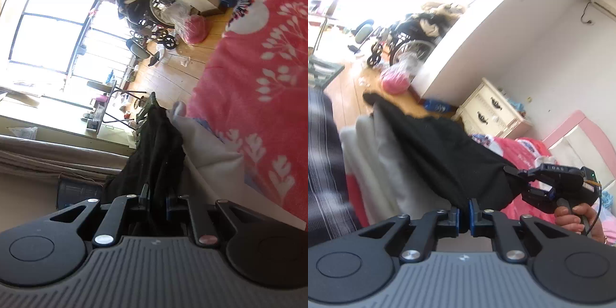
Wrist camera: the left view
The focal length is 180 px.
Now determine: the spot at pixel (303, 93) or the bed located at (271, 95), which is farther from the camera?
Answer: That would be the bed located at (271, 95).
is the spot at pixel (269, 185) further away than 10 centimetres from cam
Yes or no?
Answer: Yes
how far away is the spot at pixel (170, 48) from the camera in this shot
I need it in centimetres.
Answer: Roughly 157.3 centimetres from the viewpoint.
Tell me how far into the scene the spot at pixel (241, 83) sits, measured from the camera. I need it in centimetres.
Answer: 20.6 centimetres, roughly.
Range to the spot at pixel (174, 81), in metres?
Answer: Its depth is about 1.407 metres.
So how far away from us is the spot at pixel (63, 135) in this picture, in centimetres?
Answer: 172.0 centimetres from the camera.
